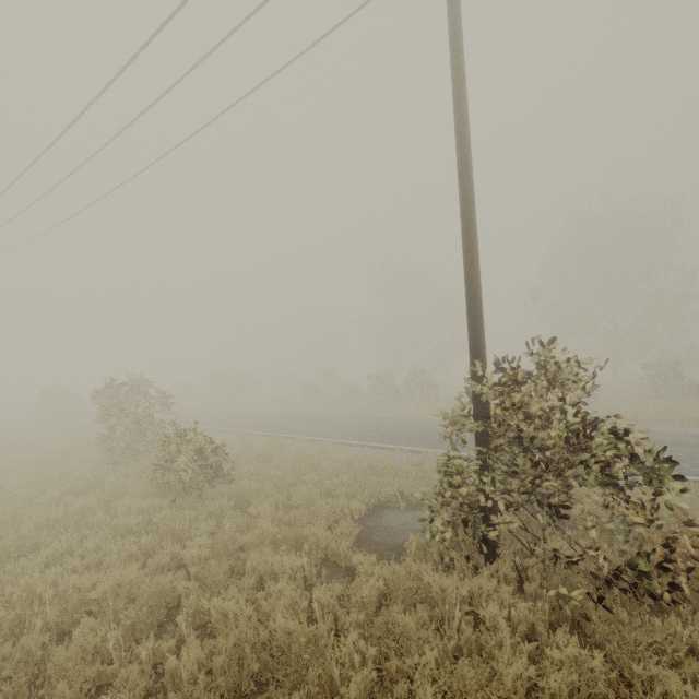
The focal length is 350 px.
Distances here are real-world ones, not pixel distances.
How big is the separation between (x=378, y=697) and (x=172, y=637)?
9.47ft

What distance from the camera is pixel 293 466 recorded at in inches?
411

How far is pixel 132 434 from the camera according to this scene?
1346 cm

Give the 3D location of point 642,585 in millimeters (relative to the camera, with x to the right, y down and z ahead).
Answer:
(3707, 2989, 4418)

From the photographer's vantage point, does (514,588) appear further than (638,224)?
No

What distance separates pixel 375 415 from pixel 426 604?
55.3 feet

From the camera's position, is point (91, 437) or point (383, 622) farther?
point (91, 437)

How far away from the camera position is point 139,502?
820cm

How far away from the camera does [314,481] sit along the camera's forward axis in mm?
9711

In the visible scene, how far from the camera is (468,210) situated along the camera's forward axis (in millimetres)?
5703

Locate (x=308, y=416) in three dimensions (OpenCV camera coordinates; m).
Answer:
(-2.54, 4.17, 21.69)

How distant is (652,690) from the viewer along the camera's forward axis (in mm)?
3479

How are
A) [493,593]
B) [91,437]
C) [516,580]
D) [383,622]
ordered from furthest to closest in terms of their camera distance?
[91,437], [516,580], [493,593], [383,622]

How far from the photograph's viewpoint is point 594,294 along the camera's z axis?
34062mm

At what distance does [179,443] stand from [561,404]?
873 cm

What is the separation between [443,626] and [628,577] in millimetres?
2564

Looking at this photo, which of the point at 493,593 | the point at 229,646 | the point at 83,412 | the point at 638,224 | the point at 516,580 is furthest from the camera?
the point at 638,224

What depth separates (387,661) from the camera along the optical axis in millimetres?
4094

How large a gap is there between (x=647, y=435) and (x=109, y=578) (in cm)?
1670

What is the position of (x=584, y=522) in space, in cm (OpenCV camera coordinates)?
(444, 327, 659)

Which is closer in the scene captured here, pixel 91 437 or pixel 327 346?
pixel 91 437
